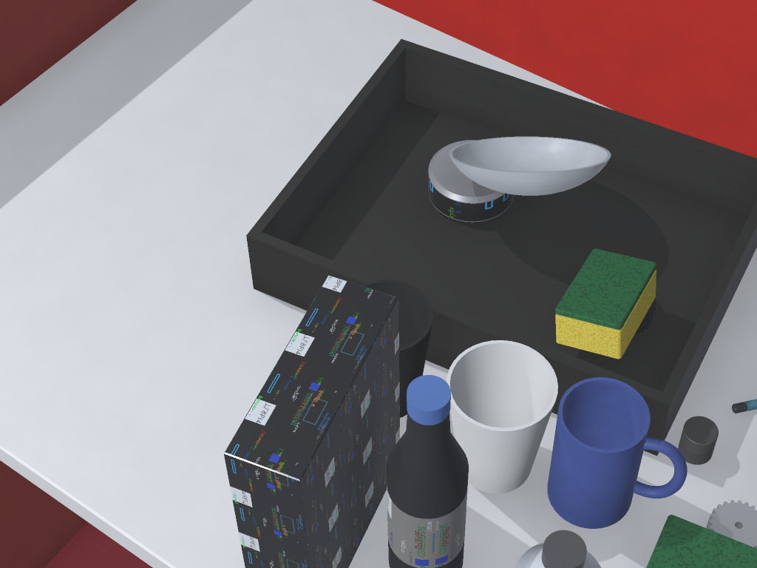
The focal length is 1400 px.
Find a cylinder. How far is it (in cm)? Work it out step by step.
Pixel: (698, 440)
Opposite edges: (691, 463), (704, 417)
Apparent size = sqrt((704 - 691)^2 + (463 - 417)^2) = 48 px
Physical size: about 4.0 cm
Depth = focal length * physical size / apparent size = 1400 * 4.0 / 48 = 116.7 cm
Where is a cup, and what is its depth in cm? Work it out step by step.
Pixel: (503, 401)
Opposite edges: (497, 340), (514, 489)
Apparent size = sqrt((514 - 497)^2 + (489 - 340)^2) = 150 px
Physical size: about 12.9 cm
Depth = focal length * physical size / apparent size = 1400 * 12.9 / 150 = 120.4 cm
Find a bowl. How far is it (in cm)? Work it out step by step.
Pixel: (529, 160)
Opposite edges: (456, 166), (604, 166)
Apparent size = 604 - 456 = 148 px
Physical size: about 13.3 cm
Depth = focal length * physical size / apparent size = 1400 * 13.3 / 148 = 125.8 cm
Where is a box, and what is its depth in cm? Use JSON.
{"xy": [320, 434], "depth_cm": 93.7}
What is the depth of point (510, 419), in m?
1.178
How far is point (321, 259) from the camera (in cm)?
122.9
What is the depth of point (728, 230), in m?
1.339
